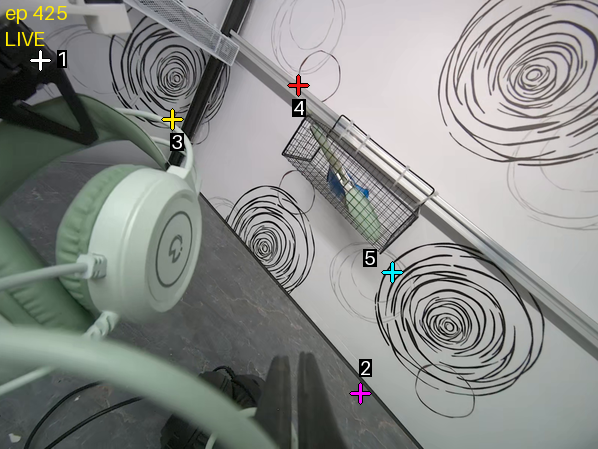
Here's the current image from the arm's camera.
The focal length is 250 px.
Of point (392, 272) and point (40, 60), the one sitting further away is point (392, 272).
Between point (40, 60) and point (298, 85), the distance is 52.0 centimeters.
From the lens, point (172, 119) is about 77.4 centimeters away.
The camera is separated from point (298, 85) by 62.1 centimeters.
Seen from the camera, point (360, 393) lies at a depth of 60.2 centimeters.
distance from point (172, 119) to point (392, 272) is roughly 76.6 centimeters
